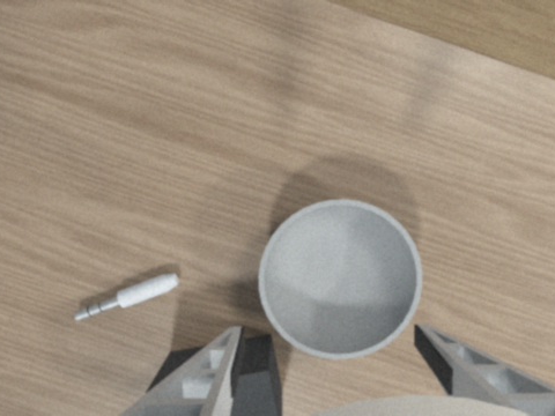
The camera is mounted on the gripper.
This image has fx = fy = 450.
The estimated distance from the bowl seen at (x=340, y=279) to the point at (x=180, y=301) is 9.8 centimeters.
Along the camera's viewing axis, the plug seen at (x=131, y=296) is 26.4 centimeters out.
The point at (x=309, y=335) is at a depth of 25.7 centimeters.
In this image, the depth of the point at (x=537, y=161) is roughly 26.2 centimeters.
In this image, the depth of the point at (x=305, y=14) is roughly 25.5 centimeters.
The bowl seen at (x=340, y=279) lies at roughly 26.7 centimeters from the camera.
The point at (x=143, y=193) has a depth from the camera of 26.8 centimeters.
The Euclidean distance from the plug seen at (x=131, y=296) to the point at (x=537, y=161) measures 25.2 centimeters.
